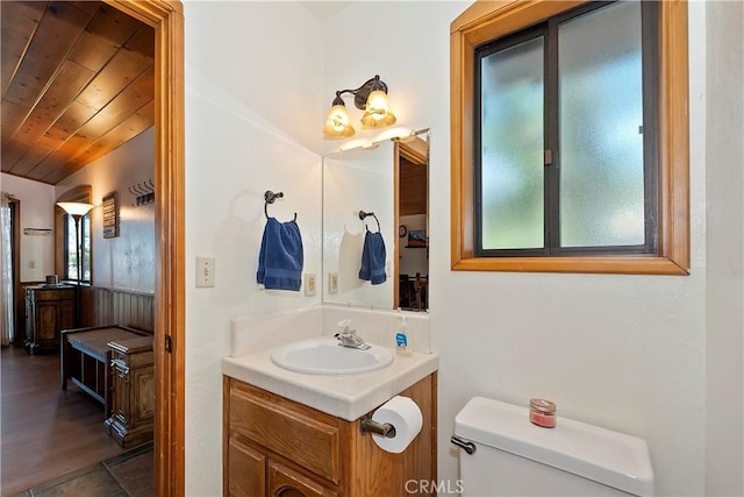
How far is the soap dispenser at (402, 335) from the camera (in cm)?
142.8
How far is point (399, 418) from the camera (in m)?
0.988
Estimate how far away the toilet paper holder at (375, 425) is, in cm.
98.8
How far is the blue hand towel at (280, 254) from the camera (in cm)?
145.8
